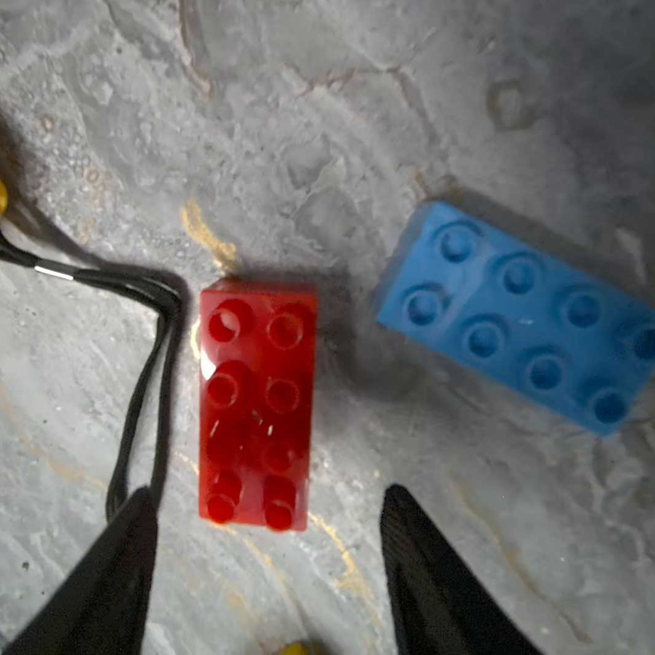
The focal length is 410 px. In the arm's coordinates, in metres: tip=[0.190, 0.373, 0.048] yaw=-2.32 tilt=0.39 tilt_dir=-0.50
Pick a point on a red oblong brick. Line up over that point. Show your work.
Red oblong brick: at (256, 403)
Going straight down, the gripper lands at: (281, 469)
Offset right in the image ≈ -0.007 m
Offset up in the image ≈ 0.017 m
Image right, in the arm's axes = (cos(yaw), sin(yaw)) = (cos(-2.32), sin(-2.32)) = (-0.681, -0.732)
Image up, in the arm's axes = (-sin(yaw), cos(yaw)) = (0.732, -0.681)
Move = offset right × image right + offset up × image up = -0.007 × (-0.681, -0.732) + 0.017 × (0.732, -0.681) = (0.017, -0.006) m
New position = tip + move = (0.190, 0.373) + (0.017, -0.006) = (0.207, 0.367) m
Distance to move = √(0.017² + (-0.006)²) = 0.018 m
Lined up already (within 0.02 m)? 0.018 < 0.02, so yes
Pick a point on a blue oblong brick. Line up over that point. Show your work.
Blue oblong brick: at (522, 313)
Going straight down, the gripper lands at: (281, 469)
Offset right in the image ≈ 0.060 m
Offset up in the image ≈ 0.042 m
Image right, in the arm's axes = (cos(yaw), sin(yaw)) = (cos(-2.32), sin(-2.32)) = (-0.681, -0.732)
Image up, in the arm's axes = (-sin(yaw), cos(yaw)) = (0.732, -0.681)
Move = offset right × image right + offset up × image up = 0.060 × (-0.681, -0.732) + 0.042 × (0.732, -0.681) = (-0.010, -0.073) m
New position = tip + move = (0.190, 0.373) + (-0.010, -0.073) = (0.180, 0.300) m
Distance to move = √((-0.010)² + (-0.073)²) = 0.074 m
Lined up already (within 0.02 m)? 0.074 ≥ 0.02, so no
